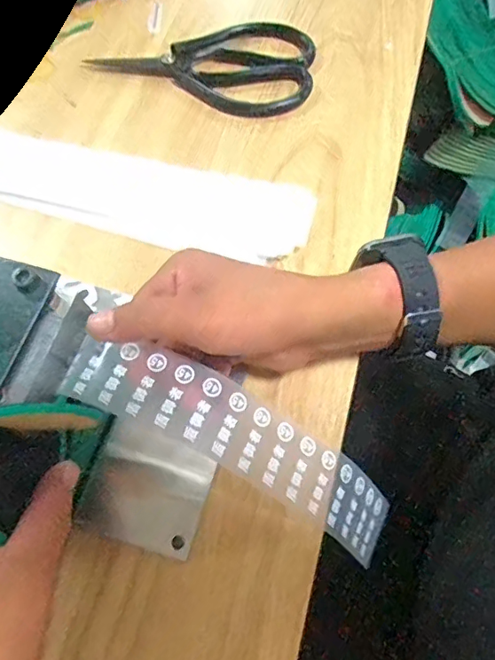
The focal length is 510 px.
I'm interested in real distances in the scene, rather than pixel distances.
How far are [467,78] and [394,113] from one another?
0.442 m

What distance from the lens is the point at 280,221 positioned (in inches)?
14.02

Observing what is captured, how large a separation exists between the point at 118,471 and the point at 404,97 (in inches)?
13.83

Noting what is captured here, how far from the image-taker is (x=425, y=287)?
280 mm

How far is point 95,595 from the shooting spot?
0.274 m

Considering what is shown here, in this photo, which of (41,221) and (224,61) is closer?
(41,221)

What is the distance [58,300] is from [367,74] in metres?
0.306

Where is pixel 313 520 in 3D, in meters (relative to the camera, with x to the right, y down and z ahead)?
(0.036, 0.104, 0.281)

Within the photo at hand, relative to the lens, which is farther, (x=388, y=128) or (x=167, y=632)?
(x=388, y=128)

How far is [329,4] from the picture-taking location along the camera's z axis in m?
0.455

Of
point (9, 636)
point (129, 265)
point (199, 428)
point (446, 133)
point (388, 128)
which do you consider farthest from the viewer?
point (446, 133)

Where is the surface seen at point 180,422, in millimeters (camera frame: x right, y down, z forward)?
(-34, 47, 262)

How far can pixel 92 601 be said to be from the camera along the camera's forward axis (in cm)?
27.3

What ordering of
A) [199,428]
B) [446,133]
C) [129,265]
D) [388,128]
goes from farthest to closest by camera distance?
[446,133] > [388,128] > [129,265] > [199,428]

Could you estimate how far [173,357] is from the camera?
27.9 cm

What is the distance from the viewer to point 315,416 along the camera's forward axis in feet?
1.008

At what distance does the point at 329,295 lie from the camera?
0.870 ft

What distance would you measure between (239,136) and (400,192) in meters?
0.579

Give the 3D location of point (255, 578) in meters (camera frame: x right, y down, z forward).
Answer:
(0.005, 0.133, 0.275)

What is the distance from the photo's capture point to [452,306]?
0.936 ft

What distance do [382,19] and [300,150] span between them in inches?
6.19
